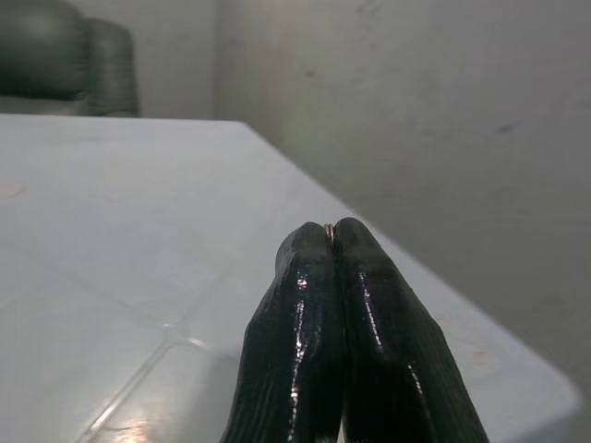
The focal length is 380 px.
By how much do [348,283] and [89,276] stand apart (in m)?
0.264

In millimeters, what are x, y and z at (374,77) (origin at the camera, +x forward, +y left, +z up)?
(818, -172, 299)

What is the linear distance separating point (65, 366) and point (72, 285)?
0.257ft

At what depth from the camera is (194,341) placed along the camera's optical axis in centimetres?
22.8

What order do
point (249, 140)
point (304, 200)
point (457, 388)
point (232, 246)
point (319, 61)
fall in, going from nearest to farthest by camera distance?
point (457, 388) → point (232, 246) → point (304, 200) → point (249, 140) → point (319, 61)

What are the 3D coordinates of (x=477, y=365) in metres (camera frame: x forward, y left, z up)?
(0.251, -0.122, -0.101)

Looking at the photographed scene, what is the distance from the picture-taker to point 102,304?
25.0 centimetres

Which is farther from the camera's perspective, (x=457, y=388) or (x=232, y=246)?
(x=232, y=246)

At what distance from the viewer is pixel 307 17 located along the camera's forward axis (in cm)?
100.4

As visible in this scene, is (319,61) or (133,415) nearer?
(133,415)

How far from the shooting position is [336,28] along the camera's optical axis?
2.956 ft

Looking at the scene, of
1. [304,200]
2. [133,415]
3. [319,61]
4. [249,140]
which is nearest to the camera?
[133,415]

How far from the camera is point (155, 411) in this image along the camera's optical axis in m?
0.182

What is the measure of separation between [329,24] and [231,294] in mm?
847

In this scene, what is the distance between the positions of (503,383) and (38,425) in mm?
259

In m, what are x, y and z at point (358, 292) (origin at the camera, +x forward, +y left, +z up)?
(0.068, -0.011, -0.014)

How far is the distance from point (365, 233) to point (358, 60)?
847 mm

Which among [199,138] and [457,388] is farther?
[199,138]

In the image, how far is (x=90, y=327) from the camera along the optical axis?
229mm

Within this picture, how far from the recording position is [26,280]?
0.265 m

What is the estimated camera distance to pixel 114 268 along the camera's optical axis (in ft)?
0.950

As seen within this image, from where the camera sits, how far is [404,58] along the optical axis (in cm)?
77.3

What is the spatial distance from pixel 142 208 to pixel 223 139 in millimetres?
435
